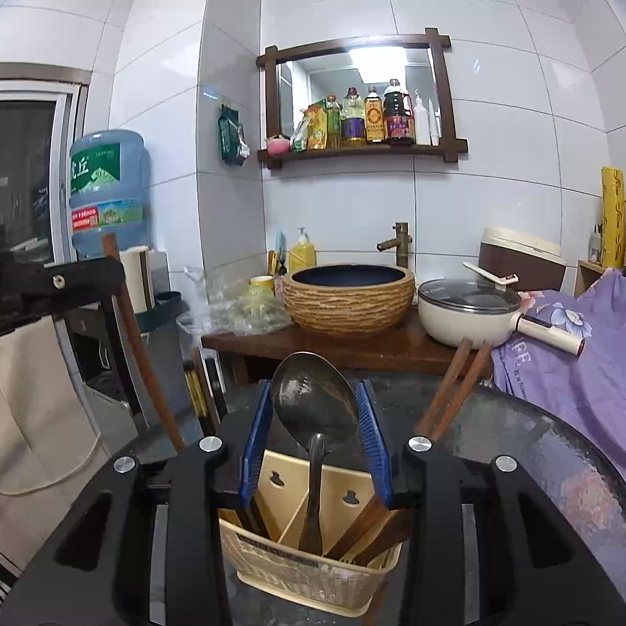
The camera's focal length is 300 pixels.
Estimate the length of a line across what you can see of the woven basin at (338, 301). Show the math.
Actual size: about 34.8 cm
Edge pixels: (283, 299), (411, 299)
Apparent size = 411 - 283 = 128 px
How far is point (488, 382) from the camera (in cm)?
59.1
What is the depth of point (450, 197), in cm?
91.9
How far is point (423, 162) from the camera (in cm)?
91.1
